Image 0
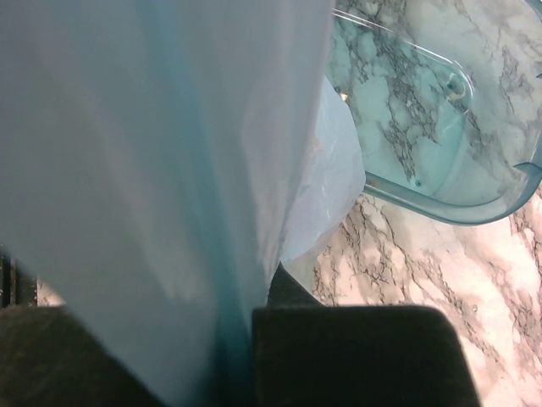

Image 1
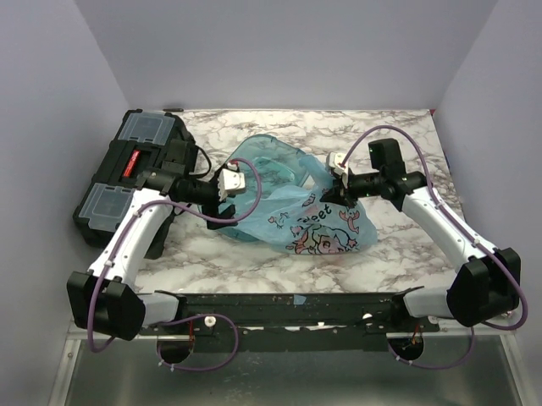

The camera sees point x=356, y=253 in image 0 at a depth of 33.1 cm.
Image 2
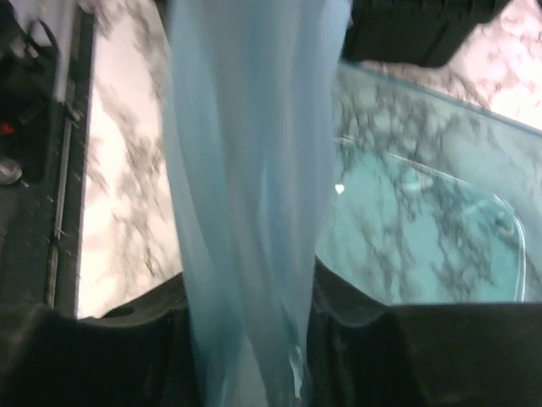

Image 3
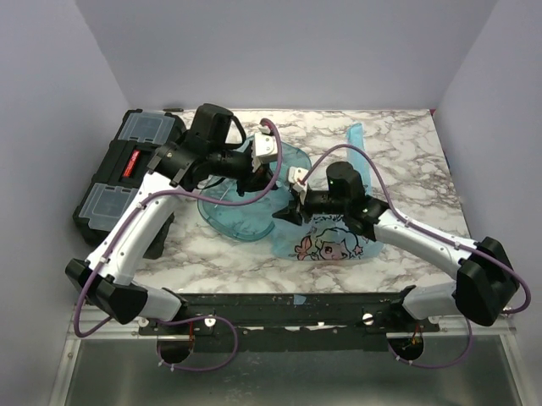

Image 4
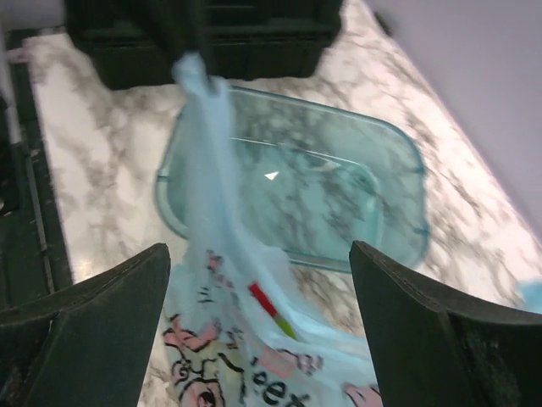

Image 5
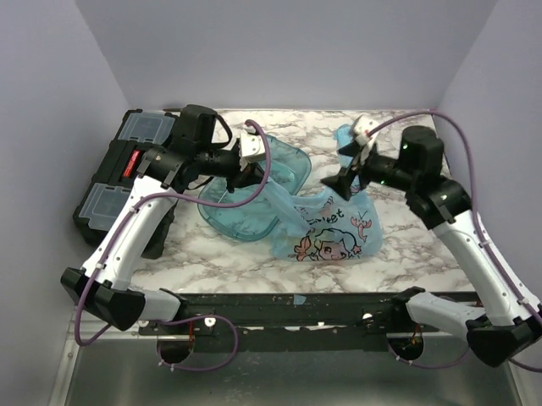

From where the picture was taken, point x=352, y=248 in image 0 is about 33.2 cm away.
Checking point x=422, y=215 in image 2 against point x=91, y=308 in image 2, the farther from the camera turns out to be point x=422, y=215 in image 2.
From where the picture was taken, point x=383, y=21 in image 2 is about 38.3 cm away.
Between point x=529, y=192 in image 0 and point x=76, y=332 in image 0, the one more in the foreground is point x=76, y=332 in image 0.
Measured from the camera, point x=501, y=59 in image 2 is 49.0 cm away.
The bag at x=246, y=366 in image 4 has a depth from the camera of 30.8 cm.
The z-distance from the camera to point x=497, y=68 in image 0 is 39.1 cm.
